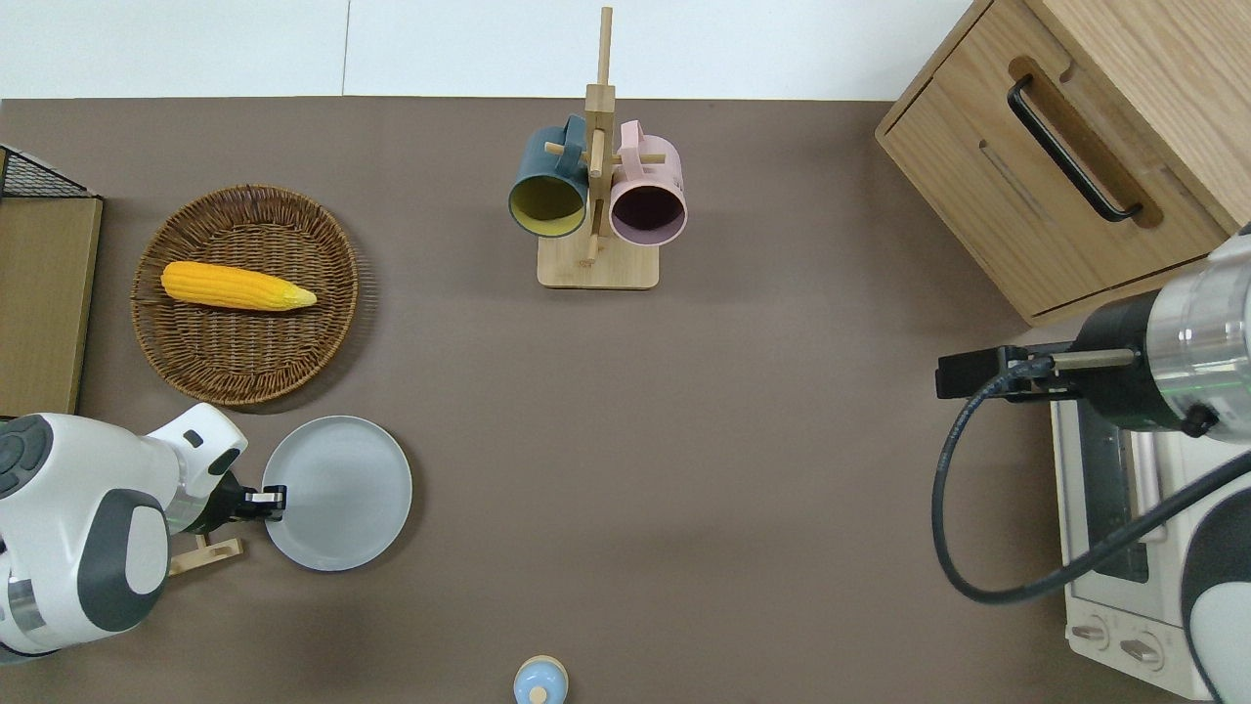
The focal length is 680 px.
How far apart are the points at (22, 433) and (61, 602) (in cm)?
12.7
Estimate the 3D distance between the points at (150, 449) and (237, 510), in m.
0.157
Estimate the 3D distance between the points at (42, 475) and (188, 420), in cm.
16.2
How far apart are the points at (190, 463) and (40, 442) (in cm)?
14.0
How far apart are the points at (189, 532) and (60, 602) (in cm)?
18.8
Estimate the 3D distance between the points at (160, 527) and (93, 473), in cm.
6.8
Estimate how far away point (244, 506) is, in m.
0.719
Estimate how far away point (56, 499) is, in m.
0.500
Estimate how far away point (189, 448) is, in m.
0.639
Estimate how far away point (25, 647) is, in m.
0.504
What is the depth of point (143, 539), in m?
0.541
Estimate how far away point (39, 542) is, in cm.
49.2
